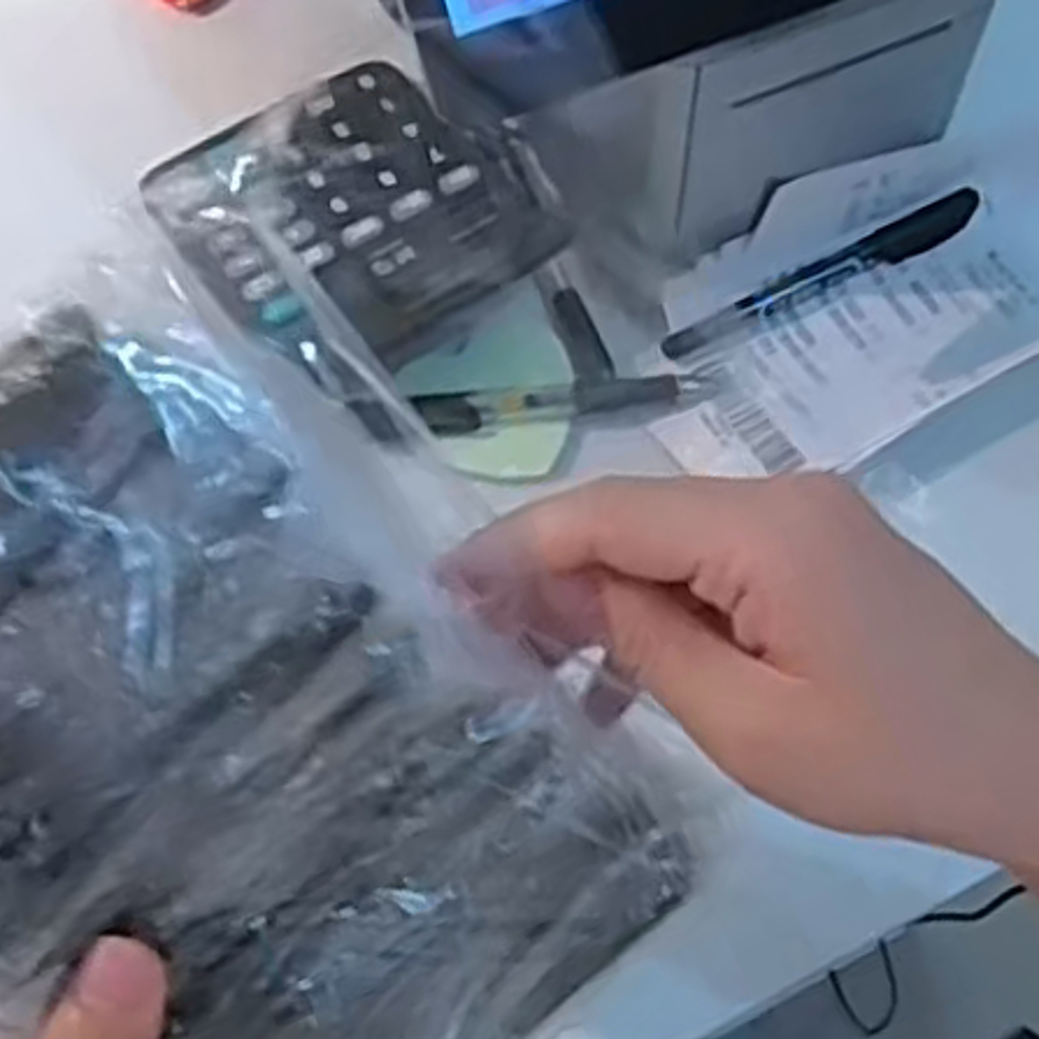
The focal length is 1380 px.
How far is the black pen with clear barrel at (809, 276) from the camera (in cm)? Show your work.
Endpoints: (663, 354), (982, 201)
Real size ≈ 13.6 cm
Size in the image = √((982 − 663)² + (354 − 201)²) = 354 px
Depth = focal length × real size ÷ size in the image = 1380 × 13.6 ÷ 354 = 53.0 cm
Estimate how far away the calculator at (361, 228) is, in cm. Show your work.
Endpoints: (142, 180), (569, 236)
Real size ≈ 16.5 cm
Size in the image = √((569 − 142)² + (236 − 180)²) = 431 px
Depth = focal length × real size ÷ size in the image = 1380 × 16.5 ÷ 431 = 52.8 cm
